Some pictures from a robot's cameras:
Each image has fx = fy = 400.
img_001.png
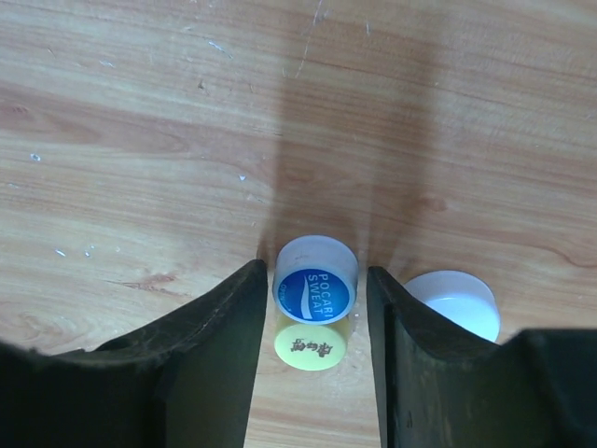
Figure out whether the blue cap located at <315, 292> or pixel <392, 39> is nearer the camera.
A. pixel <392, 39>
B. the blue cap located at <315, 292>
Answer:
A
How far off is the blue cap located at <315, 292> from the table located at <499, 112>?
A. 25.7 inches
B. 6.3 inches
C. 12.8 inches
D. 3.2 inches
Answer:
D
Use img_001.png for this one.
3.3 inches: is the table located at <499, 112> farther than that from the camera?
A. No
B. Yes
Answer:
B
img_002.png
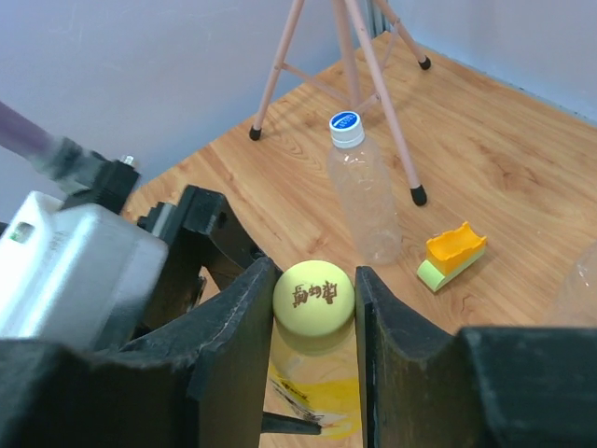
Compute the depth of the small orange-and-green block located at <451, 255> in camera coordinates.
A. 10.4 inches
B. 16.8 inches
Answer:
B
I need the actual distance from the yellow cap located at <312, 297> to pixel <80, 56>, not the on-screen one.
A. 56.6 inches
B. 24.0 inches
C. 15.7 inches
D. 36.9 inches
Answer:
B
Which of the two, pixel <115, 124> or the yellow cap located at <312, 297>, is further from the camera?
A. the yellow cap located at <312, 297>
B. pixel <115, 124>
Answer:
B
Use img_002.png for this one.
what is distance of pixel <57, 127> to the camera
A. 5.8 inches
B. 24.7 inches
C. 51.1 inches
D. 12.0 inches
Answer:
B
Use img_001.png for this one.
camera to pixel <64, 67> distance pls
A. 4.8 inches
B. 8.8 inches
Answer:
A
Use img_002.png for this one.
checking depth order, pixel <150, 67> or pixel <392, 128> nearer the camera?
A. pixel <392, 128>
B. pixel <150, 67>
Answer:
A
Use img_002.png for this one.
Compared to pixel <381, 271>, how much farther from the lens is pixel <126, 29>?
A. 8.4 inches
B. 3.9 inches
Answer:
B
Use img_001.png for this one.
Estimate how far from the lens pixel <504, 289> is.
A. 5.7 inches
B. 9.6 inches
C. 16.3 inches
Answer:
A
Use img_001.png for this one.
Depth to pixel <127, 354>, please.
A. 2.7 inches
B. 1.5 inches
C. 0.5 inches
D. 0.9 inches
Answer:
A
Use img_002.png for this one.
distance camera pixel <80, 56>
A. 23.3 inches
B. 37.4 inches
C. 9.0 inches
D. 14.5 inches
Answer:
A
